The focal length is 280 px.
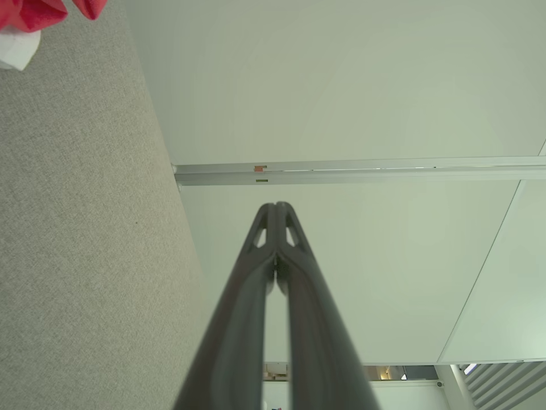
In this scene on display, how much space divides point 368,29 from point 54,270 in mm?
669

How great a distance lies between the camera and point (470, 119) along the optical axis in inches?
26.73

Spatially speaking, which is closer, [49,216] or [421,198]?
[49,216]

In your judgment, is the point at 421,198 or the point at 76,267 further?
the point at 421,198

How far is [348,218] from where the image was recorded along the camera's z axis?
87.2cm

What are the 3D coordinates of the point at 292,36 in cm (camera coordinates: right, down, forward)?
(4.1, -36.2, 58.3)

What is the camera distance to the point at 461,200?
823mm

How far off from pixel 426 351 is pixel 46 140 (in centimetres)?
155.4

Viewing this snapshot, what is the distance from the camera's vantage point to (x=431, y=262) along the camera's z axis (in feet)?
3.164

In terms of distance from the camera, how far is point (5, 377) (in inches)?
6.80

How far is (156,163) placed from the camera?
0.385m

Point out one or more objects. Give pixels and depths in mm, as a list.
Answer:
- garment (6, 23): 124 mm

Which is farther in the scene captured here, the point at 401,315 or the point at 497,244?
the point at 401,315

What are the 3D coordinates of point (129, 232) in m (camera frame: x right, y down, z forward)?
(-0.165, 0.032, 0.314)

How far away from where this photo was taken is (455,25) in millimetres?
563

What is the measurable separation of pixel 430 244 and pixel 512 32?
606 millimetres

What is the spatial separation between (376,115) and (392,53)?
139 millimetres

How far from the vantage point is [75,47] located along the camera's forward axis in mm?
228
